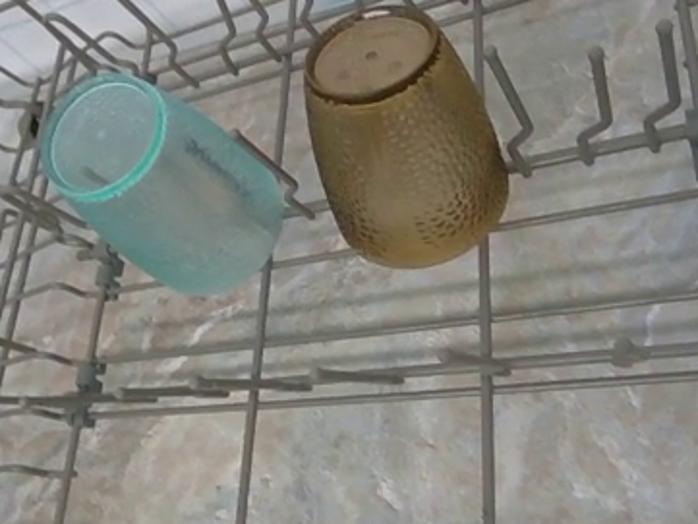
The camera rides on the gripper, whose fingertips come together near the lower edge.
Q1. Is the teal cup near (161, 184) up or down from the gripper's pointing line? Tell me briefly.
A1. Go down.

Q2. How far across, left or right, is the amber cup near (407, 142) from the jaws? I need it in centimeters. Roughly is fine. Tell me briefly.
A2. Roughly 2 centimetres right.

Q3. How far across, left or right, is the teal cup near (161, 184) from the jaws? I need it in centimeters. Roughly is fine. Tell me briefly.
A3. Roughly 7 centimetres left.

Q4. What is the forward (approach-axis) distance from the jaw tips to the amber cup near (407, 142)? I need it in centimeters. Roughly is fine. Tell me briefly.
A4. Approx. 17 centimetres.

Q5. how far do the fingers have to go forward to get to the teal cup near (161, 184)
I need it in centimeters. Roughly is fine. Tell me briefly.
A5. About 20 centimetres, forward only.

